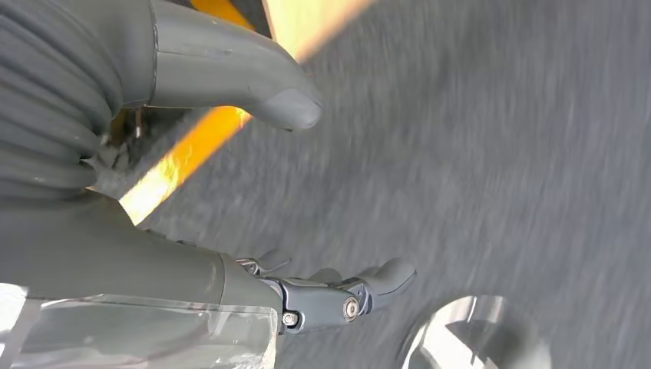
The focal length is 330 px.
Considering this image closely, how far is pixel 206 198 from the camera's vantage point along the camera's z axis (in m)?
0.717

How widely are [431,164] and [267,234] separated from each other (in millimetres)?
392

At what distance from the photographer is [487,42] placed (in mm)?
728

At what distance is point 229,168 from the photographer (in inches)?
28.26

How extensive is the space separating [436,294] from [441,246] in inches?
4.26

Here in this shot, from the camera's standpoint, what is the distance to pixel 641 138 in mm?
745

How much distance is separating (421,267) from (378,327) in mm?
166

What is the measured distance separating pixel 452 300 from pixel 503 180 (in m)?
0.294

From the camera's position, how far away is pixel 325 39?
71.8 centimetres

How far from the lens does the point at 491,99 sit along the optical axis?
0.733 m

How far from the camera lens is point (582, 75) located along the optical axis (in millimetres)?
737

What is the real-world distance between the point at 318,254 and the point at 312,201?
0.118 m

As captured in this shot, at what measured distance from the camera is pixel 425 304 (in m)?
0.742

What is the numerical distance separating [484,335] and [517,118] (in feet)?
1.616

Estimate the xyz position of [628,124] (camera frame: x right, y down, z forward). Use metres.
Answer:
(0.690, -0.147, 0.743)

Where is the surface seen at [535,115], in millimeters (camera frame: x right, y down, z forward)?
(474, -164, 737)

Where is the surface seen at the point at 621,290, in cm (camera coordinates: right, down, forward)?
(68.2, 23.4, 75.1)

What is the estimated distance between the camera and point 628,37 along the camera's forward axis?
73.8 cm
